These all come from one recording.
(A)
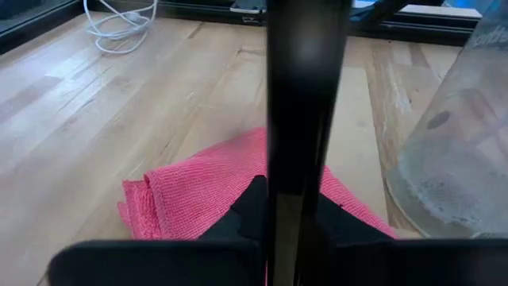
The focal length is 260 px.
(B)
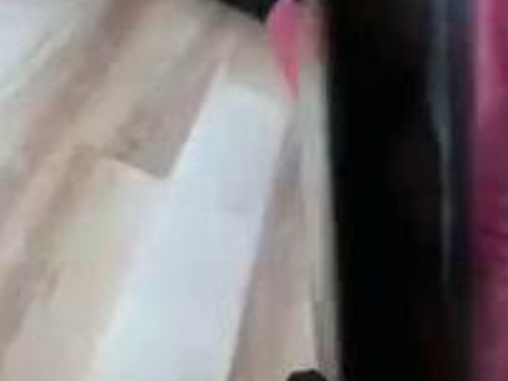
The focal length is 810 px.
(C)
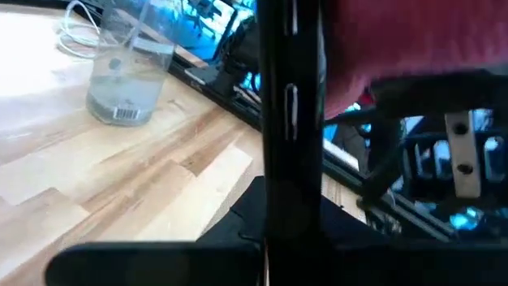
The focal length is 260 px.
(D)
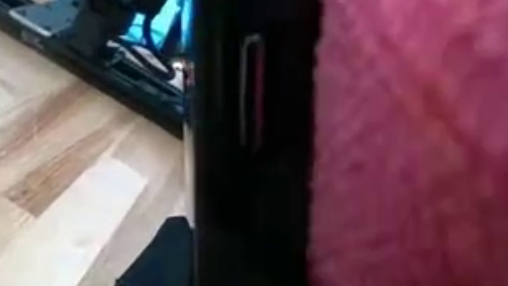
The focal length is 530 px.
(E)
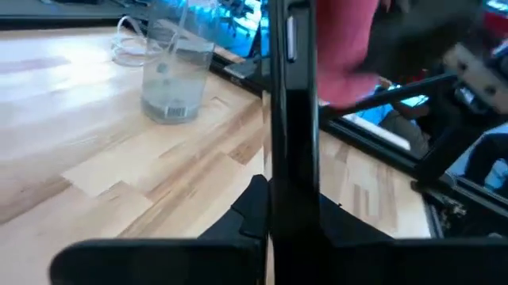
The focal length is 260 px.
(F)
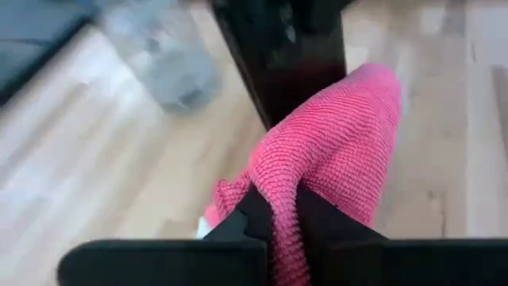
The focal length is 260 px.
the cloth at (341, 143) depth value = 105 mm
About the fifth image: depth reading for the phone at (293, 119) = 67 mm
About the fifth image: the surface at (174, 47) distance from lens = 322 mm
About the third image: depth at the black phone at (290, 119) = 61 mm
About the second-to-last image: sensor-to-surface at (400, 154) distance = 511 mm
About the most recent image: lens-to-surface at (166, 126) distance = 293 mm
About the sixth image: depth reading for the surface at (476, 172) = 187 mm
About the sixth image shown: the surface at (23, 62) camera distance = 433 mm
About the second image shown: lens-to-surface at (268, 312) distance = 331 mm
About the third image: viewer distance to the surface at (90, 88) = 349 mm
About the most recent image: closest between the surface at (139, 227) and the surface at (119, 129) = the surface at (139, 227)
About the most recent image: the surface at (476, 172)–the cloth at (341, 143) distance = 153 mm
